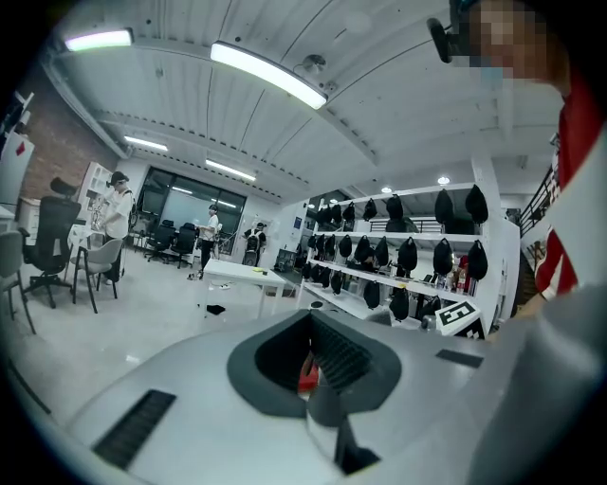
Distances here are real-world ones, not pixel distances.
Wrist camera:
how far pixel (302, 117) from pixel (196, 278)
3.54 meters
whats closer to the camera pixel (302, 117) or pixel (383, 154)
pixel (302, 117)
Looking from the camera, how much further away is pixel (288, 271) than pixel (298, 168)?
1.83 meters
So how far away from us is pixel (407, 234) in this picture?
1.09 meters
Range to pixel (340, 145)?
2.04 meters
